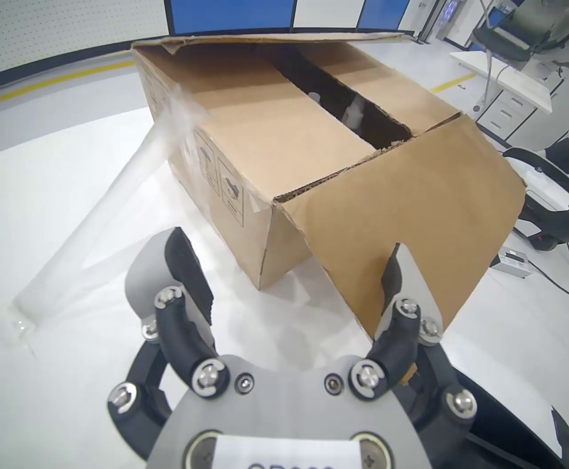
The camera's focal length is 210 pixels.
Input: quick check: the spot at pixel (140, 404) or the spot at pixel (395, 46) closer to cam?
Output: the spot at pixel (140, 404)
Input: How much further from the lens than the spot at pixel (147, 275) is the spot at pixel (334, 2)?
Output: approximately 7.8 feet
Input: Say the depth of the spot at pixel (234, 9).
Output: approximately 6.4 feet
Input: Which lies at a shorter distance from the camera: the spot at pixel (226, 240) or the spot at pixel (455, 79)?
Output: the spot at pixel (226, 240)
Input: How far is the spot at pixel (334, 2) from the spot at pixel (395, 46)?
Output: approximately 4.2 feet
